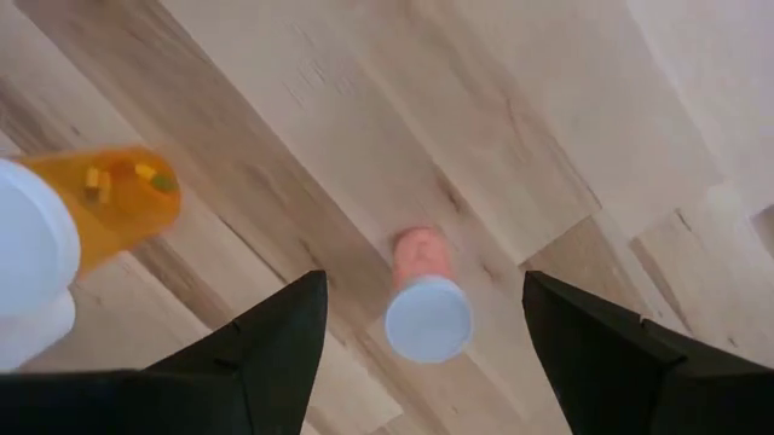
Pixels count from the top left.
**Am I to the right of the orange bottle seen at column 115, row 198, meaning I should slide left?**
yes

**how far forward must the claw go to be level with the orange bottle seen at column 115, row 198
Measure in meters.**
Around 0.035 m forward.

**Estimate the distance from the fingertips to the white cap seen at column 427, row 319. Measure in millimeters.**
11 mm.

